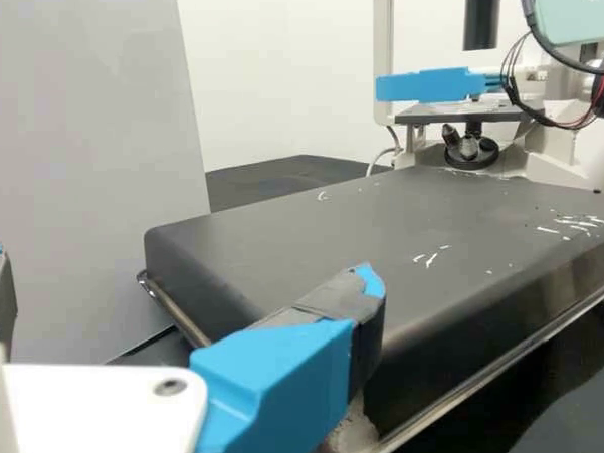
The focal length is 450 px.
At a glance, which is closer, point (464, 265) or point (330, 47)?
point (464, 265)

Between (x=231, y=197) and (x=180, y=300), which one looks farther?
(x=231, y=197)

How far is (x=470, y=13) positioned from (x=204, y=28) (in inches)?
33.23

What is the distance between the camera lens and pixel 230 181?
1.179 meters

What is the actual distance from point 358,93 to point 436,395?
3.902 feet

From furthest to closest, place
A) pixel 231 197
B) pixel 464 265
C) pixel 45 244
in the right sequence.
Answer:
pixel 231 197 > pixel 45 244 > pixel 464 265

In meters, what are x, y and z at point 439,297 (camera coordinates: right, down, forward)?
(0.071, 0.037, 0.230)

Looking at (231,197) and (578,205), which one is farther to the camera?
(231,197)

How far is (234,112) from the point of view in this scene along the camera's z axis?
1.353m

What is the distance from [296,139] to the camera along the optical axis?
1.522 metres

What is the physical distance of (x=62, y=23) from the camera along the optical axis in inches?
13.33

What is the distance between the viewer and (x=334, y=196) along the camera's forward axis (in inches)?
16.94

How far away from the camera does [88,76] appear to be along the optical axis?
35.6 cm

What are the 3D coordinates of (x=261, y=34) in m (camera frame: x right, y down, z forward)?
(-0.121, -0.577, 1.364)

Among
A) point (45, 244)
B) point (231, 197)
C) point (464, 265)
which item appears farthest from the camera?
point (231, 197)

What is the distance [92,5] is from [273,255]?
0.239 metres

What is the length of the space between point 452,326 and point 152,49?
330 millimetres

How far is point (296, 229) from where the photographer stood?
1.163ft

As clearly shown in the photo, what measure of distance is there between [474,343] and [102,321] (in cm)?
31.1

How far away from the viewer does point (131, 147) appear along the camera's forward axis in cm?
38.7

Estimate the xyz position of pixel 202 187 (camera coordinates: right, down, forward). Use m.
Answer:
(-0.099, -0.039, 0.447)

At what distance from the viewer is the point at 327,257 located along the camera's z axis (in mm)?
296

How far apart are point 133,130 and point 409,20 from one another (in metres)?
0.968
